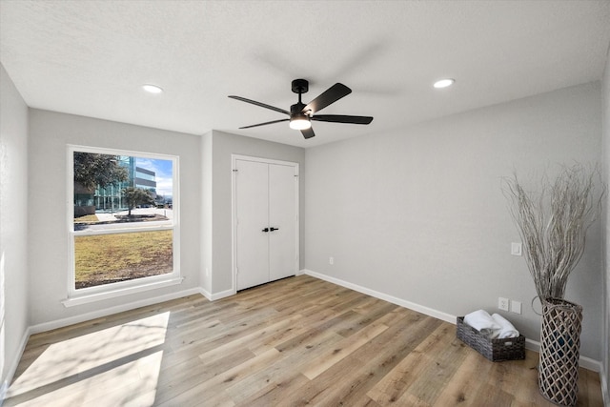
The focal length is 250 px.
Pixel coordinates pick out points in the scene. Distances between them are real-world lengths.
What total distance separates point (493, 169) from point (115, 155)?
4.48m

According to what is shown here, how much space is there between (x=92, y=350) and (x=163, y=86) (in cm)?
259

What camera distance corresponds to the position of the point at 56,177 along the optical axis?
2867mm

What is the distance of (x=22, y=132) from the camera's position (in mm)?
2449

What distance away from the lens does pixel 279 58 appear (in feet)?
5.91

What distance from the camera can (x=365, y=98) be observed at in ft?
8.21

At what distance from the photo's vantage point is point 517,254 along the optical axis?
8.26 ft

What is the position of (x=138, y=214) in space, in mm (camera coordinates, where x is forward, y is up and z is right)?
(3461, -156, -2266)

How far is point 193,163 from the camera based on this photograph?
3.87 m

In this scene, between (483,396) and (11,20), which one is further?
(483,396)

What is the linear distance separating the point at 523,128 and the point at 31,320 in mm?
5494

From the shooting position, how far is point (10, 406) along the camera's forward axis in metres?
1.79

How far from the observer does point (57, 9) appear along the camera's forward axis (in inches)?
52.1

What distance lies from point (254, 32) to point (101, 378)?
285cm

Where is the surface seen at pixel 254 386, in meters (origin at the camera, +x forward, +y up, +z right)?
(1.98, -1.43, -0.39)

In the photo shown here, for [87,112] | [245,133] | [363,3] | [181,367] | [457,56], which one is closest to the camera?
[363,3]

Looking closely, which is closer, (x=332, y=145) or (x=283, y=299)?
(x=283, y=299)

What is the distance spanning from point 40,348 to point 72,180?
1.76 meters

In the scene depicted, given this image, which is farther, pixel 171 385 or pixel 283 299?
pixel 283 299

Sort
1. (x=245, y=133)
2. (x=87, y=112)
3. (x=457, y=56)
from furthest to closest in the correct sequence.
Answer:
1. (x=245, y=133)
2. (x=87, y=112)
3. (x=457, y=56)

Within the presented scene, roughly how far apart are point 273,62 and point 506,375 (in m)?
3.10

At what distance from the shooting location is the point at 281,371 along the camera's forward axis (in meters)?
2.15

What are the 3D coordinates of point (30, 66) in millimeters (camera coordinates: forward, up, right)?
(1882, 1017, -2030)
